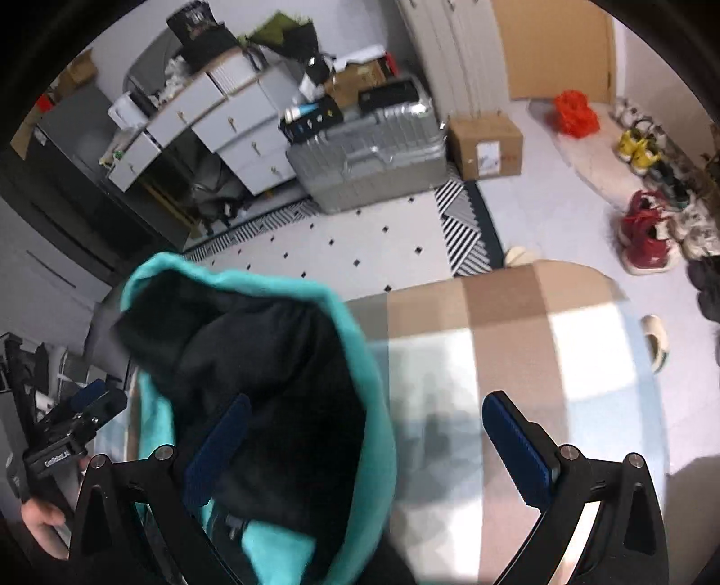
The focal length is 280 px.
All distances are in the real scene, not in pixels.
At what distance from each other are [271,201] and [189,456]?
1.30 meters

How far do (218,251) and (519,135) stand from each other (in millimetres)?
1310

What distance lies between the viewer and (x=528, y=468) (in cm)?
6.3

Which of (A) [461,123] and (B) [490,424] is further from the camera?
(A) [461,123]

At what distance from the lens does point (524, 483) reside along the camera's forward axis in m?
0.06

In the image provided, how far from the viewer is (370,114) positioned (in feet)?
1.99

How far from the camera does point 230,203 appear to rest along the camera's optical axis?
47.01 inches

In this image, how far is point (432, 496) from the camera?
0.16m

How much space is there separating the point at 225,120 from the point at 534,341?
110.7 centimetres

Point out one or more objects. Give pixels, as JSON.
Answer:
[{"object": "checked counter cloth", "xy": [518, 324]}]

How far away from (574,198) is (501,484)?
892 millimetres

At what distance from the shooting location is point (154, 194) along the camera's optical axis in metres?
1.05

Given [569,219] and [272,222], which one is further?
[272,222]

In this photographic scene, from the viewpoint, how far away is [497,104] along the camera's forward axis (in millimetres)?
663

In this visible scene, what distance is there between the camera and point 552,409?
0.15 metres

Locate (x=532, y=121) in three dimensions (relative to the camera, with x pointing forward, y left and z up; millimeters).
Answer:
(845, -729, 830)

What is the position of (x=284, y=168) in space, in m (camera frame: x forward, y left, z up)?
(0.994, 0.336, 0.580)

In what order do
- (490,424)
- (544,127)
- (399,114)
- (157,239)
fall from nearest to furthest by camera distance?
1. (490,424)
2. (399,114)
3. (544,127)
4. (157,239)
